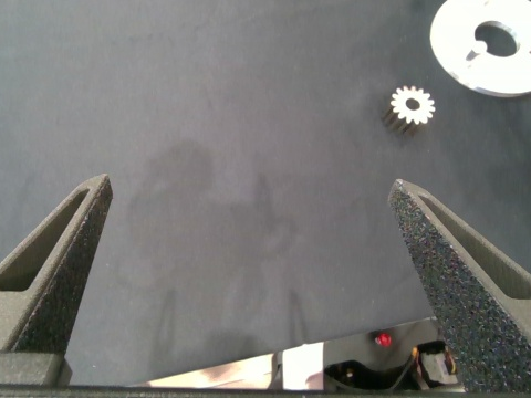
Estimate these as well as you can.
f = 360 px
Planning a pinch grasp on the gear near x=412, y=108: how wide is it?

around 4.0 cm

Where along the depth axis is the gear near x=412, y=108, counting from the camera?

around 35.7 cm

